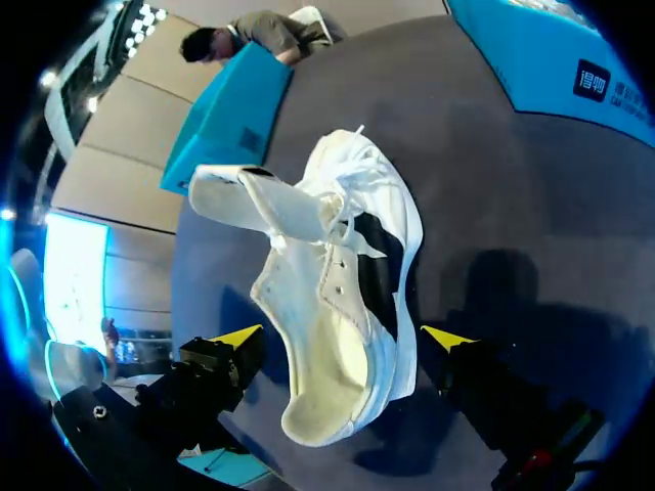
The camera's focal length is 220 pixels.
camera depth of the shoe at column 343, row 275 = 121 millimeters
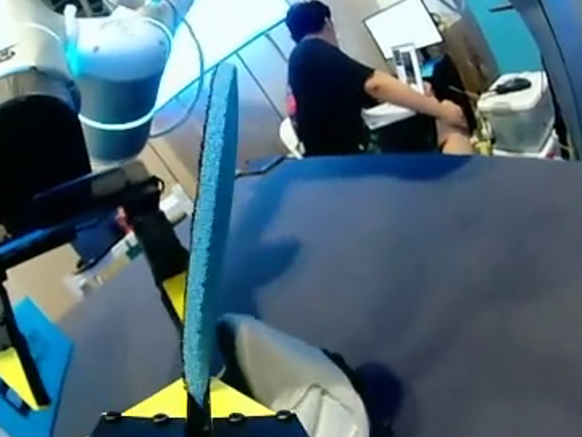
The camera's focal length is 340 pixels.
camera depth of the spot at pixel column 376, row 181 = 473 millimeters
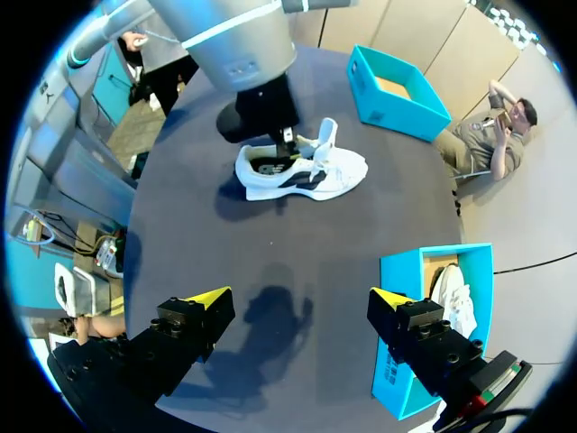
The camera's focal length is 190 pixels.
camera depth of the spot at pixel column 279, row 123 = 216 millimeters
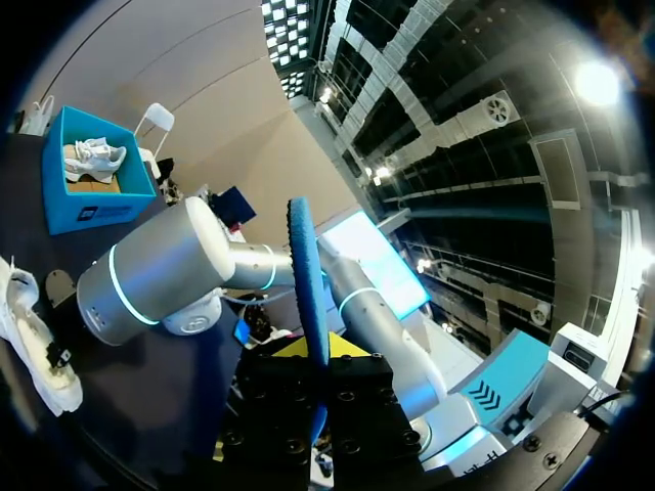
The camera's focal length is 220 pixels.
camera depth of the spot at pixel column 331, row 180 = 2225 millimeters
